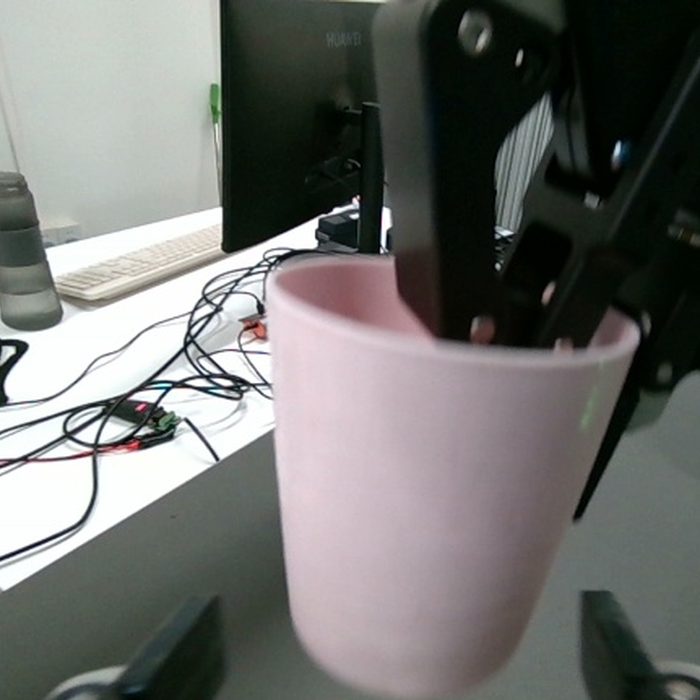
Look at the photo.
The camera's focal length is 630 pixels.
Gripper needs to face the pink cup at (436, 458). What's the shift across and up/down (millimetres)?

right by 9, then up by 53

